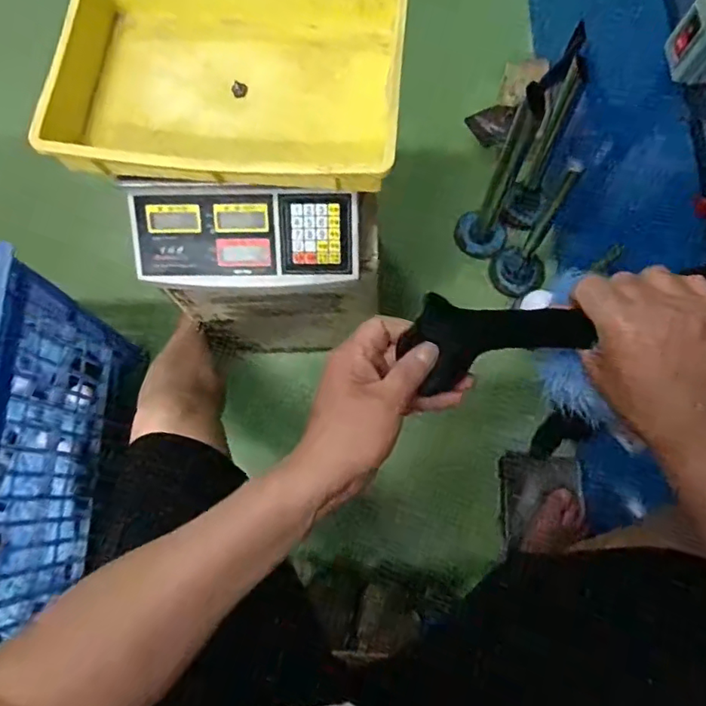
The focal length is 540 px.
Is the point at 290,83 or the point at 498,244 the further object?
the point at 498,244

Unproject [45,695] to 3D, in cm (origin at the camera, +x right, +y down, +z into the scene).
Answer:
(-17.1, 18.9, 31.5)

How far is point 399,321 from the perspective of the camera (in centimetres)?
40.0

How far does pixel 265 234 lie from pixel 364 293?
424 mm

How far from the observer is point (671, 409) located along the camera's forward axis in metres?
0.342

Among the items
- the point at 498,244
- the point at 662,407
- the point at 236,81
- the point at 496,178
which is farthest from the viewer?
the point at 498,244

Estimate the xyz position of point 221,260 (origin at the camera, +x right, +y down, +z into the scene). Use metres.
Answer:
(-0.153, -0.110, 0.625)

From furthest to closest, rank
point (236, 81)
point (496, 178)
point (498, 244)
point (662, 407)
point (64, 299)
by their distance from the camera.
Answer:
point (498, 244) > point (496, 178) > point (64, 299) > point (236, 81) > point (662, 407)

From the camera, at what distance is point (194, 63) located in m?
0.606

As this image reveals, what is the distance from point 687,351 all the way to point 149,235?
1.789 feet

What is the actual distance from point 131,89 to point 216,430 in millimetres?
411

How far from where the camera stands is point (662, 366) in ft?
1.112

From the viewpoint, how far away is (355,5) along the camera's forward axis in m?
0.589

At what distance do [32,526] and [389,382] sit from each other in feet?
2.027

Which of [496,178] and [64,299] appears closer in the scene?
[64,299]

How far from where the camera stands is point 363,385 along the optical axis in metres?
0.370

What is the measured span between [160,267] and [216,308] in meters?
0.193

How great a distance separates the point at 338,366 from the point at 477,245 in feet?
2.476

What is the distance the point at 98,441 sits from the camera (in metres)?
0.887

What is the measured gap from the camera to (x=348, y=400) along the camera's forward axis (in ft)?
1.214

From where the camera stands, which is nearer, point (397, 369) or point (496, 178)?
point (397, 369)

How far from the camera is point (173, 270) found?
63.3 centimetres

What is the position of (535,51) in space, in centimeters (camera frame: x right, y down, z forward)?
(38.5, -63.9, 109.7)
